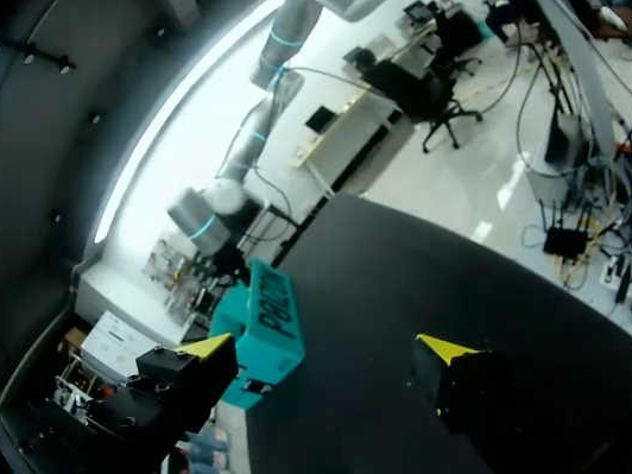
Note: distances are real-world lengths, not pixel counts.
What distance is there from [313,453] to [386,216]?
0.571 m

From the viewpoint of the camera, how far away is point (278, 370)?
1.774ft

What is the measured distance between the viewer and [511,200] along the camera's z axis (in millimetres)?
1073

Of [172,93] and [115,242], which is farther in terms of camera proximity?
[115,242]

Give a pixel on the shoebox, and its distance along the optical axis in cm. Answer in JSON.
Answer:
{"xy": [267, 332], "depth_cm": 53.7}

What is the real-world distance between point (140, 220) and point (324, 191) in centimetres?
266.2

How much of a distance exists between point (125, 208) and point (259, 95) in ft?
8.049

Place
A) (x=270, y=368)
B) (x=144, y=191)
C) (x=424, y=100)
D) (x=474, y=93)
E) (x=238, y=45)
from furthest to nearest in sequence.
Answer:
(x=144, y=191), (x=238, y=45), (x=474, y=93), (x=424, y=100), (x=270, y=368)

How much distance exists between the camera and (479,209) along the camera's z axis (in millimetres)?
1263

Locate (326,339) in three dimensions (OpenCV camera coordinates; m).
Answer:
(0.021, 0.228, 0.528)

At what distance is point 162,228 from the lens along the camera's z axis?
3.046 meters

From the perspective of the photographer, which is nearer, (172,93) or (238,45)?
(172,93)

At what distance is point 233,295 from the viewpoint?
2.935ft

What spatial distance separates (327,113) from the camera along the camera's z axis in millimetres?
2750

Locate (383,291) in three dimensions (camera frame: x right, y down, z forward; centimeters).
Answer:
(13.3, 10.8, 47.8)

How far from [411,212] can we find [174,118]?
121.22 inches

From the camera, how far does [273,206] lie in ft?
10.146

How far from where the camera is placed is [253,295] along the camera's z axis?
0.628 m
